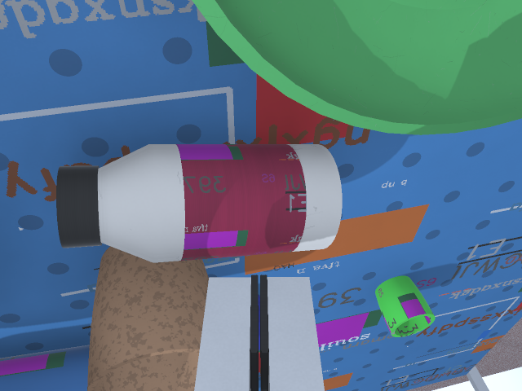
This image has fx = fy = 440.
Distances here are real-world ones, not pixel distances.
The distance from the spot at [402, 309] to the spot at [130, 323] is 19.4 centimeters.
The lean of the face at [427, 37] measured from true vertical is 66 degrees.
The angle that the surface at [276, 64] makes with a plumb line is 8 degrees.
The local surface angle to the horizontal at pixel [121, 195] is 61 degrees.
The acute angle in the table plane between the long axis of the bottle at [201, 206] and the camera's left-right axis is 12 degrees.
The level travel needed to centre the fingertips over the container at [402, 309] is 19.5 centimeters.
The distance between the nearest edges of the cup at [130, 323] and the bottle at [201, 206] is 1.9 centimeters.
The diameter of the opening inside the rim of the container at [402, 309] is 2.7 centimeters.
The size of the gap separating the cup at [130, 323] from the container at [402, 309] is 14.0 centimeters.
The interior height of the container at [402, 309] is 2.7 centimeters.
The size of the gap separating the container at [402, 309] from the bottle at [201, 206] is 13.5 centimeters.
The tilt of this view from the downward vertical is 49 degrees.
